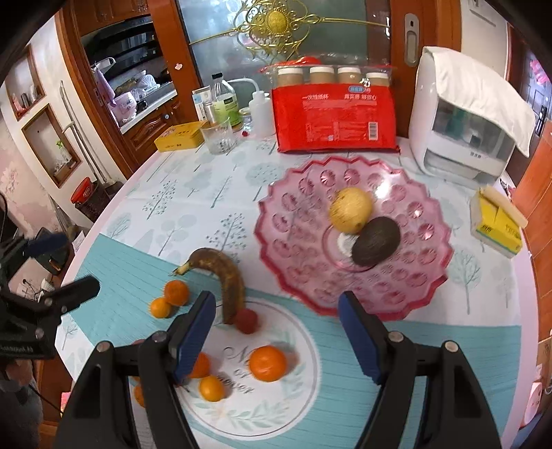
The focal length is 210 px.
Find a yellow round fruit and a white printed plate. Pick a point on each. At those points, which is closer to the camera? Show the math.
Yellow round fruit: pixel (350, 210), depth ≈ 27.7 cm
White printed plate: pixel (297, 397), depth ≈ 20.3 cm
Depths: 20.3 < 27.7
Answer: white printed plate
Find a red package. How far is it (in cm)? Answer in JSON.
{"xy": [336, 121], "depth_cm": 39.1}
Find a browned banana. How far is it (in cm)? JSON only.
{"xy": [229, 276], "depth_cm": 27.8}
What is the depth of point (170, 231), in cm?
38.4
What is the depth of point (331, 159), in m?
0.338
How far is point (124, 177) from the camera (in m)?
1.146
